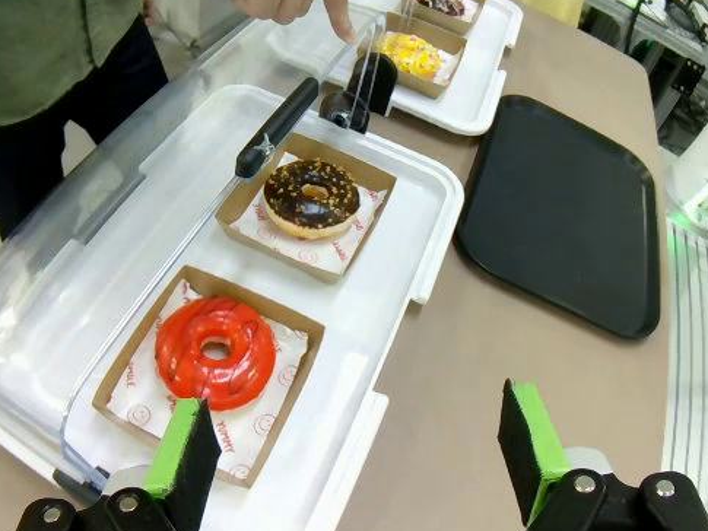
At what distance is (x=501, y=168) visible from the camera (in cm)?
63.5

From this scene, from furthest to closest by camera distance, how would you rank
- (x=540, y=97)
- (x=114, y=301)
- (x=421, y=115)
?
(x=540, y=97)
(x=421, y=115)
(x=114, y=301)

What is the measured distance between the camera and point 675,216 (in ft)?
2.861

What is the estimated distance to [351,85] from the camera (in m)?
0.562

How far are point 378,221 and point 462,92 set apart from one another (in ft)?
0.957

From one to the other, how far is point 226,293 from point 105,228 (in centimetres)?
13.4

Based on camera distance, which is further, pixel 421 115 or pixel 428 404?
pixel 421 115

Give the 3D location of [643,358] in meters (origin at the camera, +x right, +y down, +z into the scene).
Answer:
(0.318, 0.103, 0.517)

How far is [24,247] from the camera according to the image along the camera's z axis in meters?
0.375

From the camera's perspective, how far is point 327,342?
1.488 feet

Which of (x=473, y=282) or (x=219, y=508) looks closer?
(x=219, y=508)

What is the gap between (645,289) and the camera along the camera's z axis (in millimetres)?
574

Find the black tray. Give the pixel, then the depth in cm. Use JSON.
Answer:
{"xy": [561, 209], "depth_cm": 61.7}

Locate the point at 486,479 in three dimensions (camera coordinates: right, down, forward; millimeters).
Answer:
(114, 180, 414)

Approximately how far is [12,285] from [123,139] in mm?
179

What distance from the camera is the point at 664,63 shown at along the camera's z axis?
1.677 m

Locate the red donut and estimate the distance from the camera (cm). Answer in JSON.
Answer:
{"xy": [215, 349], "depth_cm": 41.2}

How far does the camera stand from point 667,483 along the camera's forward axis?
0.090 meters

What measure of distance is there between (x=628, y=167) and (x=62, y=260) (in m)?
0.738
